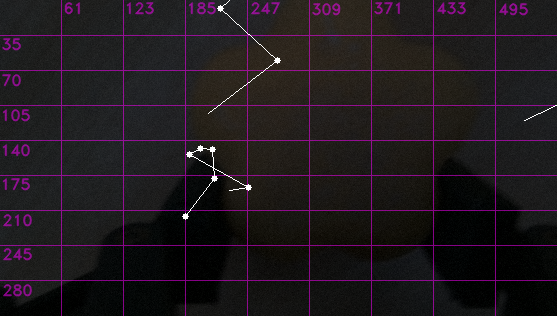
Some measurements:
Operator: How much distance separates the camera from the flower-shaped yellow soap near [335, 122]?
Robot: approximately 0.073m
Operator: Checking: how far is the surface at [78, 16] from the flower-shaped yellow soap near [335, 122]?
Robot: approximately 0.091m
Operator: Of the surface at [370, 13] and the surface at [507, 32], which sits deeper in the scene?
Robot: the surface at [507, 32]
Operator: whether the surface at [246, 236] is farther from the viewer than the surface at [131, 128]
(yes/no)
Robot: no
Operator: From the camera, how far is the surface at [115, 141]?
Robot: approximately 0.115m
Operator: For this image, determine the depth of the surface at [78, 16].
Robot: approximately 0.110m
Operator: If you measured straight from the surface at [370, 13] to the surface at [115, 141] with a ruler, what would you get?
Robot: approximately 0.088m
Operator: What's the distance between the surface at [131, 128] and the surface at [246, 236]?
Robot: approximately 0.060m
